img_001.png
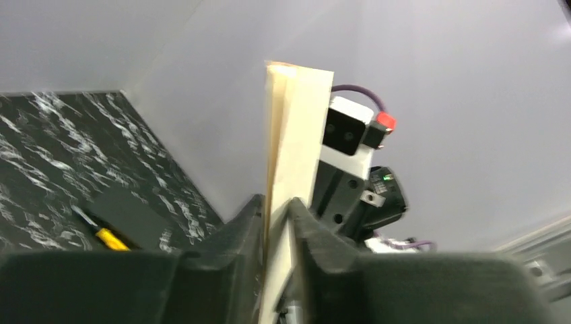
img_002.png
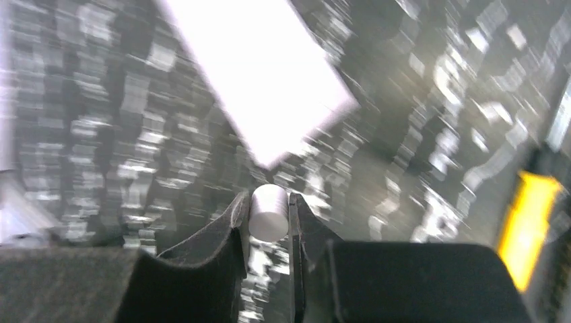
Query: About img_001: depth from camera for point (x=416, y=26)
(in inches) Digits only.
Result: 25.9
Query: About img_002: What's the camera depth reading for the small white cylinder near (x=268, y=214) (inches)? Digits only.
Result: 5.0
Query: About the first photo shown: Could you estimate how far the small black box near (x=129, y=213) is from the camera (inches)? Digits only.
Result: 24.0
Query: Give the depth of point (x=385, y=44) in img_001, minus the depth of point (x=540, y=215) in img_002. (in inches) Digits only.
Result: 19.6
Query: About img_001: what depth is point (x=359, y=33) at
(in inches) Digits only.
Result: 27.2
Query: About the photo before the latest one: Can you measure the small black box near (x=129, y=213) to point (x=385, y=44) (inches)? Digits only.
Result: 27.2
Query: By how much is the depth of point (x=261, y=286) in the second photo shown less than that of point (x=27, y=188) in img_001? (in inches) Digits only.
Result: 7.0
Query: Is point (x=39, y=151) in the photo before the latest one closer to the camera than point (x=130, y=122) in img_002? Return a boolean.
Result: false
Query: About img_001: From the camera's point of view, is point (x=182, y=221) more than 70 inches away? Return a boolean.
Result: false
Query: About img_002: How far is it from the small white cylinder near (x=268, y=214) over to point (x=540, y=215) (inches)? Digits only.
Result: 7.1
